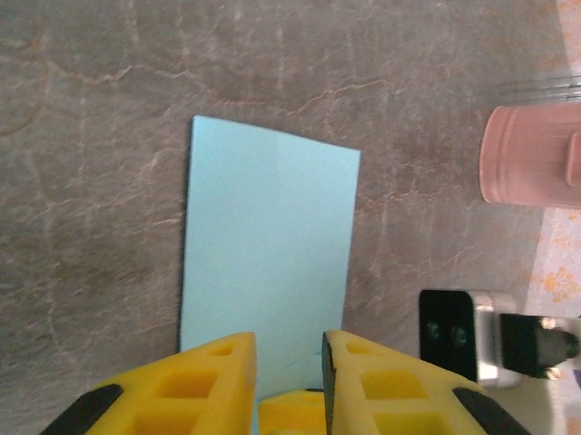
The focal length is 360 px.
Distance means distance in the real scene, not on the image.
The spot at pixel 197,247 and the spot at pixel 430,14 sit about 20.3 centimeters from each other.
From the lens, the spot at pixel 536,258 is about 59.1 centimeters away.
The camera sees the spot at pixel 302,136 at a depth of 15.1 centimeters.
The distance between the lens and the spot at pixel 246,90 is 12.8 centimeters.
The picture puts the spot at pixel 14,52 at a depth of 8.1 centimeters.
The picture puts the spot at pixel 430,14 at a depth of 21.6 centimeters.
